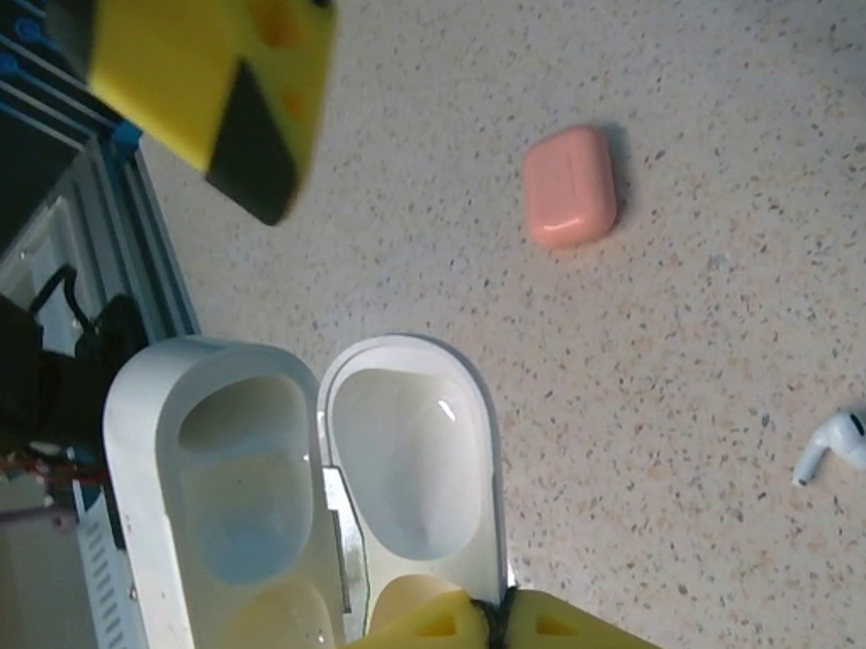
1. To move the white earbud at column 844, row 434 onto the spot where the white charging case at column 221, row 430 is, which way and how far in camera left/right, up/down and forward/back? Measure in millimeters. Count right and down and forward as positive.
(-164, -11, -138)
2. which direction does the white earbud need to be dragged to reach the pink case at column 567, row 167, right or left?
left
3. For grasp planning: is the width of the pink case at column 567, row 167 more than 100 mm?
No
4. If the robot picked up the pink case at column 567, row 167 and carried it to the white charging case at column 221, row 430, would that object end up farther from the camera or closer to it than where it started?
closer
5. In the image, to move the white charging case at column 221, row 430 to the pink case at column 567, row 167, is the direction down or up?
up
